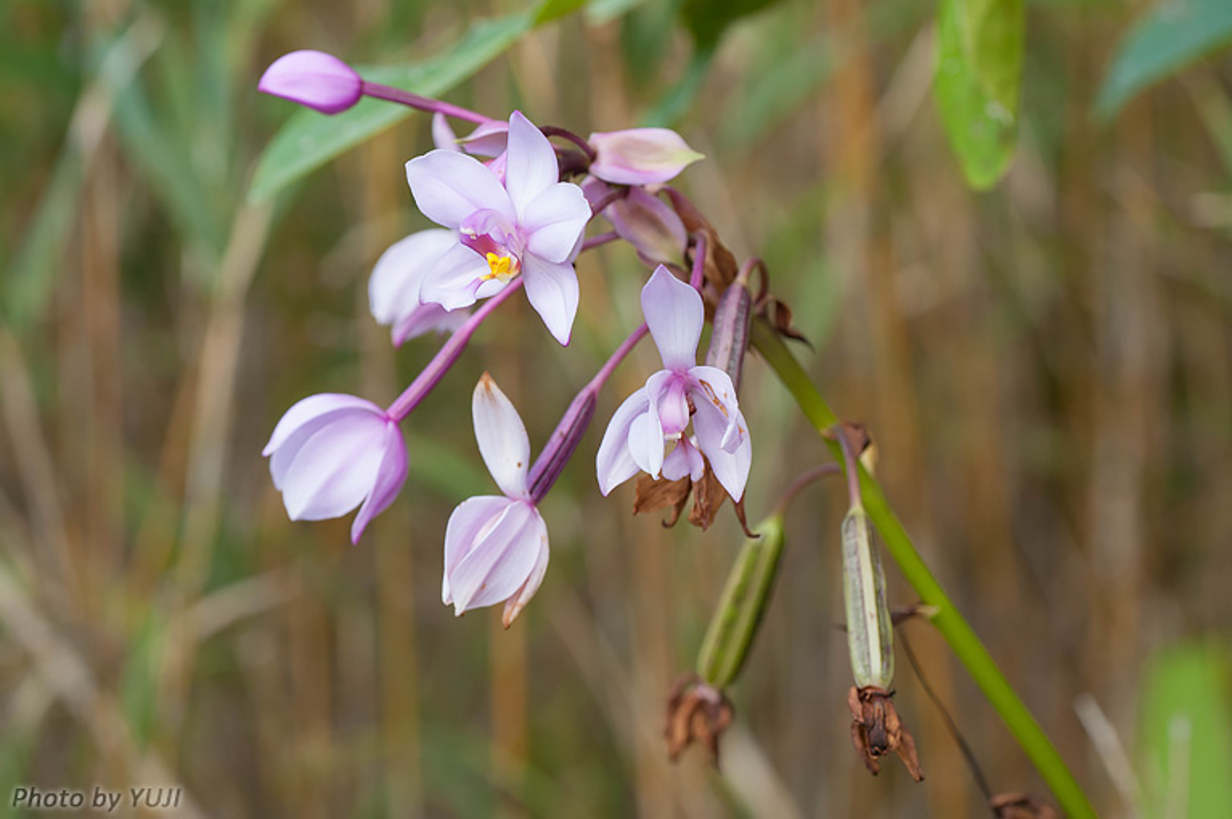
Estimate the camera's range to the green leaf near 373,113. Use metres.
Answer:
Approx. 0.304 metres.
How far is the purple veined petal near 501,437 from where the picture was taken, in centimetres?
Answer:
Approx. 26.2 centimetres.
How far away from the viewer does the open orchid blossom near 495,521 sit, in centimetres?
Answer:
Approx. 26.3 centimetres.
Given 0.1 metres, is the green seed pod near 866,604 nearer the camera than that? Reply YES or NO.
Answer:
NO.
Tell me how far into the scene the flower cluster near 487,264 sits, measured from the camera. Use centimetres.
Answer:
Approx. 25.6 centimetres.
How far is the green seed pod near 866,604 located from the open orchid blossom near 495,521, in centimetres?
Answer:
Approx. 5.9 centimetres.
